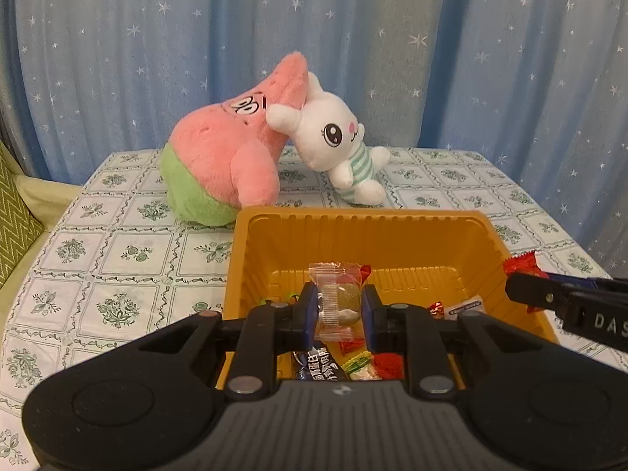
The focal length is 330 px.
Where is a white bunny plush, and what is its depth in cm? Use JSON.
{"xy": [327, 135], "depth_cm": 38.2}
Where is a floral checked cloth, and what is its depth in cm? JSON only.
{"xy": [120, 269], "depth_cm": 30.0}
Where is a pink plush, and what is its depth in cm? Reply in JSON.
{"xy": [227, 145], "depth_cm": 33.4}
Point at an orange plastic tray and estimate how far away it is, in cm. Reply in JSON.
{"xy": [424, 258], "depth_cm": 35.8}
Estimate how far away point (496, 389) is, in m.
0.054
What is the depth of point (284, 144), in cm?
40.9
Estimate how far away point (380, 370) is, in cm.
24.7
